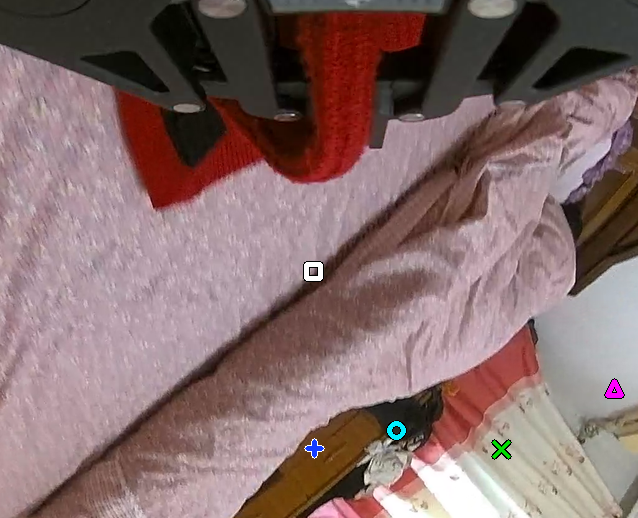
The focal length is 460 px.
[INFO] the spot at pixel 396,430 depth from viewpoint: 7.5 ft
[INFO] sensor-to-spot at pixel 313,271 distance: 2.4 ft
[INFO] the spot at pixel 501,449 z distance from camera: 8.2 ft
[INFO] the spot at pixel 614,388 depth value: 7.6 ft
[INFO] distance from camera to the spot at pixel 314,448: 7.3 ft
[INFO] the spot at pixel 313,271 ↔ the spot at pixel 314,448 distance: 5.8 ft
